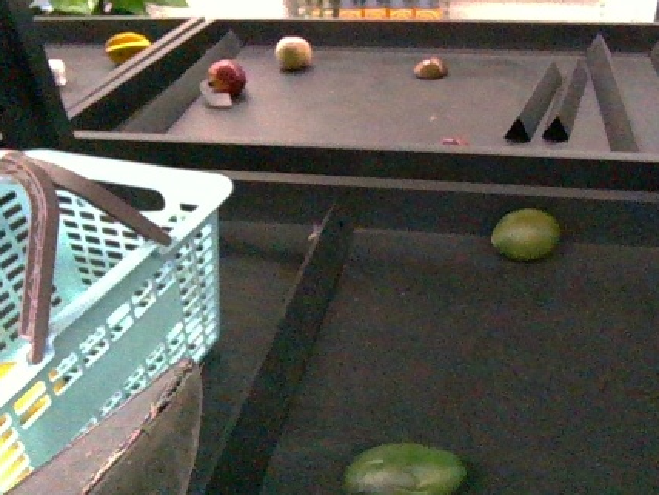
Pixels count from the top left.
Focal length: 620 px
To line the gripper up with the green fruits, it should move 1 cm to the left and 35 cm down.
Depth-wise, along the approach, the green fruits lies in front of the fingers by 26 cm.
